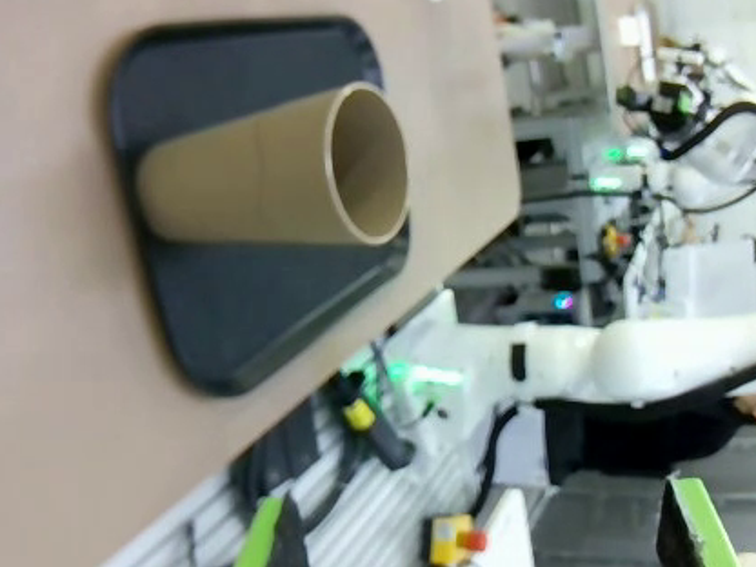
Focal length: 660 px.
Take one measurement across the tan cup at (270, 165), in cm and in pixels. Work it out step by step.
Physical span ≈ 7.2 cm
Opposite edges: (255, 114), (292, 241)
Apparent span = √((292 − 255)² + (241 − 114)²) = 132 px
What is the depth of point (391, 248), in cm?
67.1
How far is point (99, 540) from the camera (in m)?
0.351
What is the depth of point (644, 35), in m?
2.596
